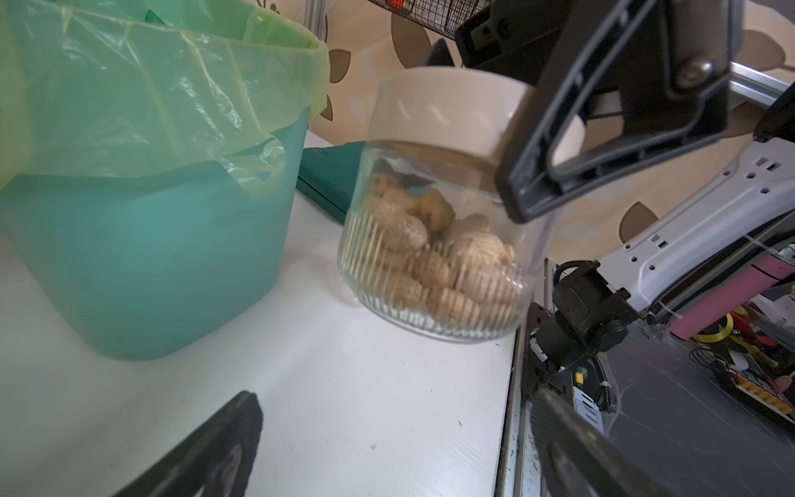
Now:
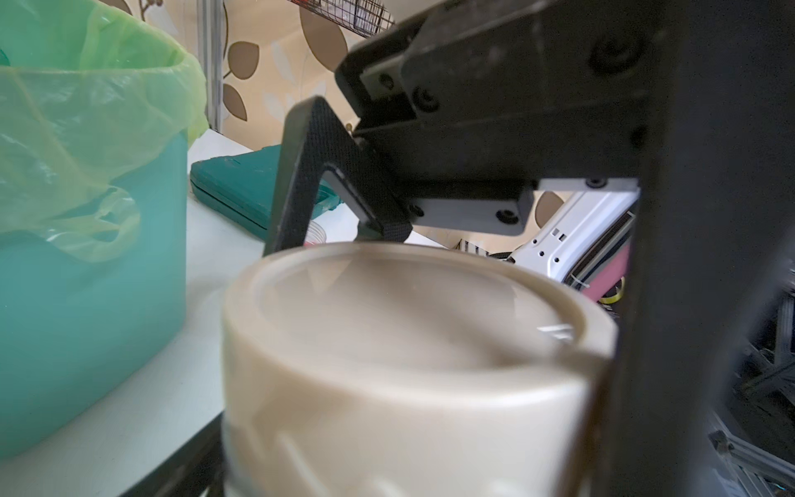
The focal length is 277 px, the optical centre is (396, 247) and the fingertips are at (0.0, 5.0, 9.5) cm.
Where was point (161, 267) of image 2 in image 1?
[272, 227]
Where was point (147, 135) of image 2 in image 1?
[291, 103]
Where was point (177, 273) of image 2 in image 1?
[280, 236]
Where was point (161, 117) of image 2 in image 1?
[301, 90]
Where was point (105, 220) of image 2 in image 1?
[266, 161]
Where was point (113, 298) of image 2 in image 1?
[240, 242]
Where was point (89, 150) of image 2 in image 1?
[259, 107]
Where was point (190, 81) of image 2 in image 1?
[322, 62]
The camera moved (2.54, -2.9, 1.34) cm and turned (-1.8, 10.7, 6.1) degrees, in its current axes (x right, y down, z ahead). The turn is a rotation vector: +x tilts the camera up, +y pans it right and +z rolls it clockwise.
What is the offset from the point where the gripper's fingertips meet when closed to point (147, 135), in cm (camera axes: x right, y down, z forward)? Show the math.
Match in image 1: (291, 103)
Lens distortion: small
Corrected for the turn = (291, 103) rotated by (1.8, -10.7, -6.1) degrees = (206, 93)
Disparity in x = 206 - 147 = 59 px
Pixels from centre = 206 - 396 = -190 px
Depth = (focal length * move right - pixels from centre * move ahead) / disparity = (277 * 2.54 - (-190) * 1.34) / 59 = (703.58 - (-254.6)) / 59 = 958.18 / 59 = 16.2 cm
Right of the camera ~ -14.6 cm
Down from the camera ~ -6.2 cm
From the fingertips = (right, down, depth) - fingertips = (-14.6, -6.2, 16.2) - (0.0, 5.0, 9.5) = (-14.6, -11.2, 6.7) cm
Between the fingers? no
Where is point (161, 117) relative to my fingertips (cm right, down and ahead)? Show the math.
Match in image 1: (301, 90)
Lens distortion: small
Corrected for the turn = (301, 90) rotated by (1.8, -10.7, -6.1) degrees = (217, 78)
Disparity in x = 217 - 161 = 56 px
Pixels from centre = 217 - 396 = -179 px
Depth = (focal length * move right - pixels from centre * move ahead) / disparity = (277 * 2.54 - (-179) * 1.34) / 56 = (703.58 - (-239.86)) / 56 = 943.44 / 56 = 16.8 cm
Right of the camera ~ -14.3 cm
Down from the camera ~ -7.5 cm
From the fingertips = (right, down, depth) - fingertips = (-14.3, -7.5, 16.8) - (0.0, 5.0, 9.5) = (-14.3, -12.5, 7.3) cm
Between the fingers? no
